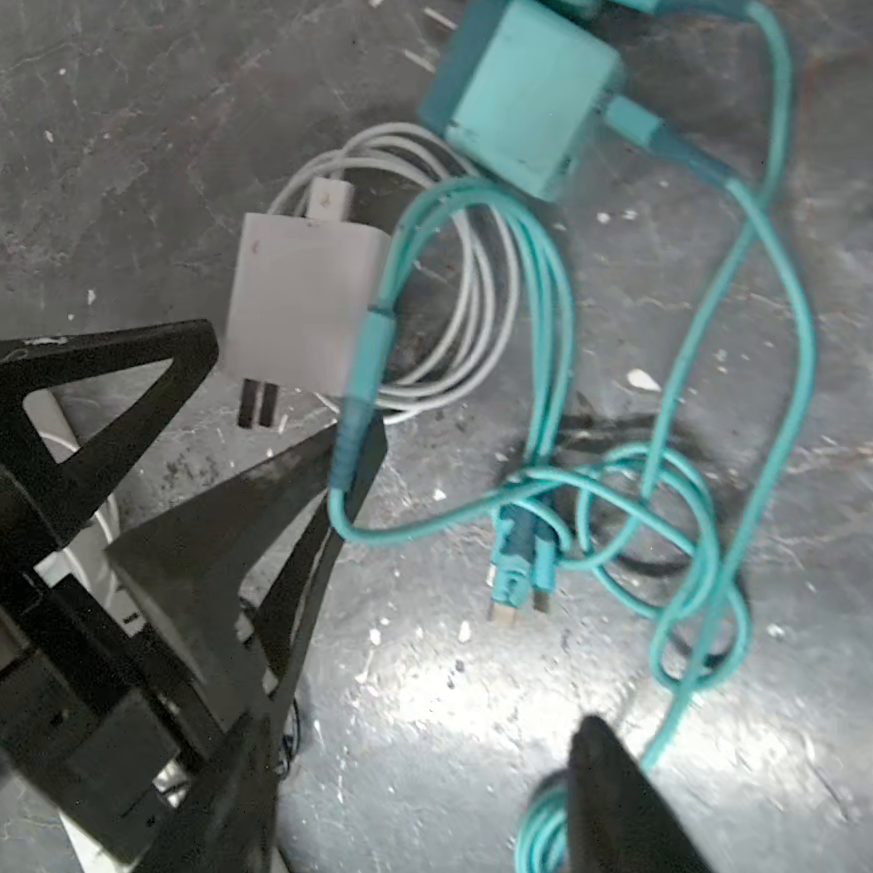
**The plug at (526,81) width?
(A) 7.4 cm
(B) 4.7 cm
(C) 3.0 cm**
(B)

